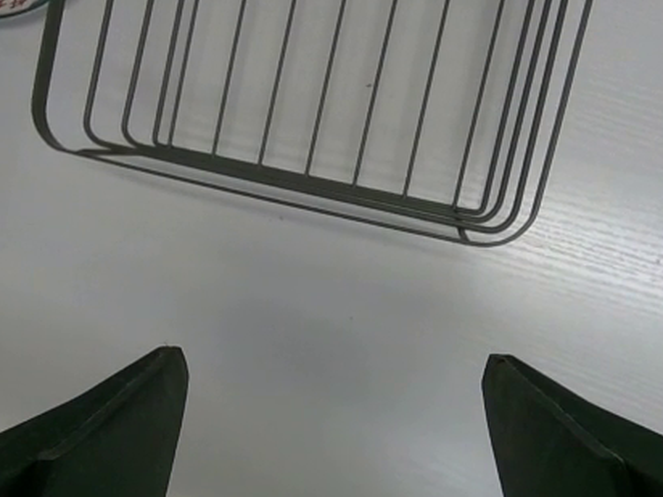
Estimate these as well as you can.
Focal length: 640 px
<question>Estimate how far from the lens the rack seen at <330, 42> is. No need to be exact.</question>
<answer>16 inches</answer>
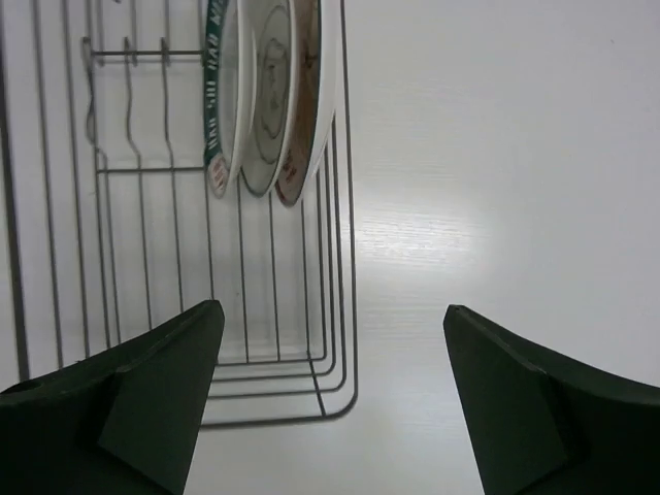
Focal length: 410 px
<question>Estimate how far from the lens the orange-brown design seen at <307, 92> is. No need to be exact.</question>
<answer>9 inches</answer>
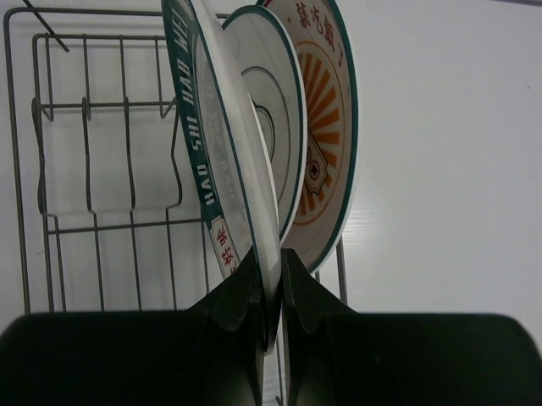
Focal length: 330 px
<question>Estimate how far from the lens the spot at pixel <214, 306> is. No need to be exact.</question>
<answer>3 inches</answer>
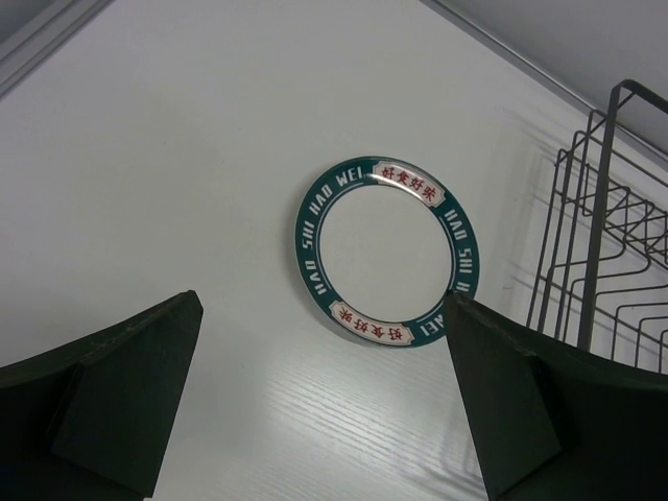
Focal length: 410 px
<question>Estimate how far from the lens the rack seen at <599, 245> is. No need to be exact.</question>
<answer>13 inches</answer>
